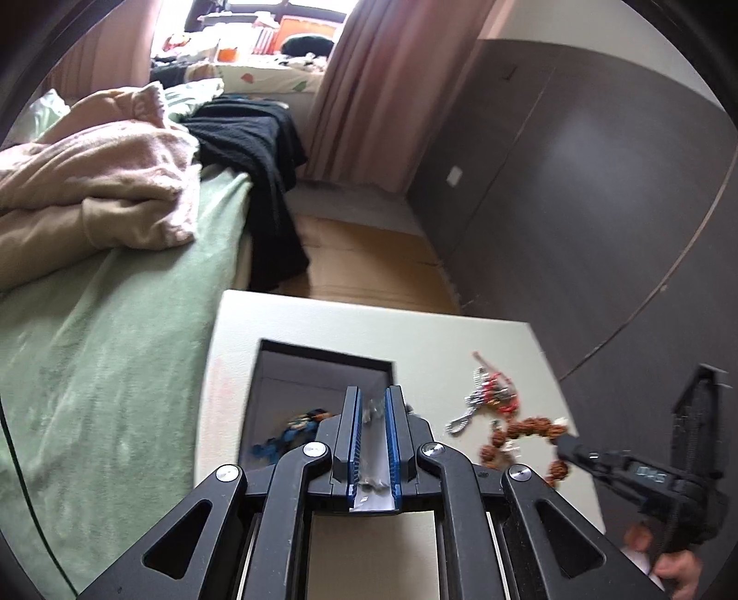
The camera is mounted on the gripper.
Check whether the distance from the camera to the black garment at (x=258, y=153) exceeds 200 millimeters. (Y/N) Y
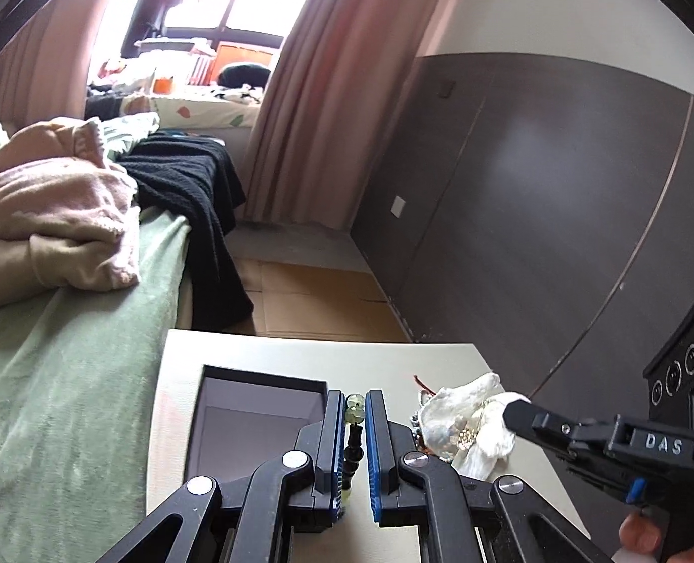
Check whether the distance from the camera to point (x=443, y=239) exceeds 500 millimeters. (Y/N) Y
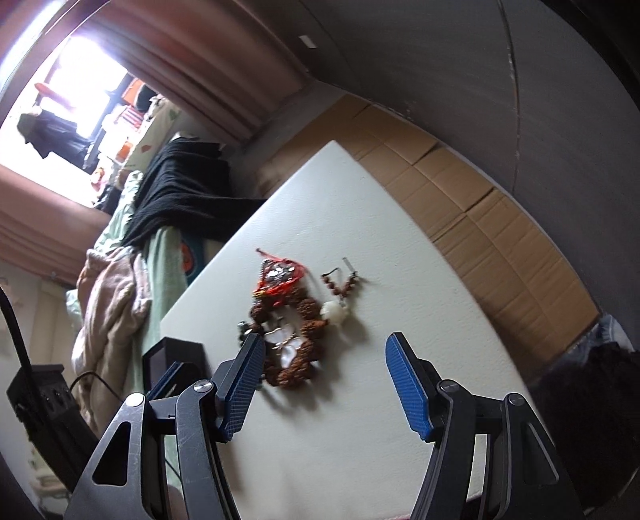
Check whether the distance from the camera to point (x=415, y=123) exceeds 2000 millimeters. (Y/N) N
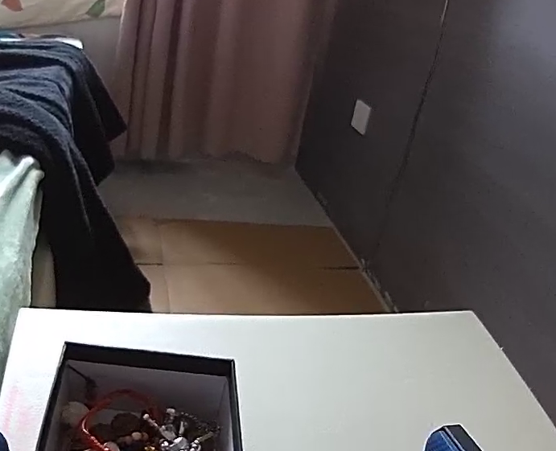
Check whether the distance from the camera to the black throw at (x=42, y=120) exceeds 1000 millimeters. (Y/N) N
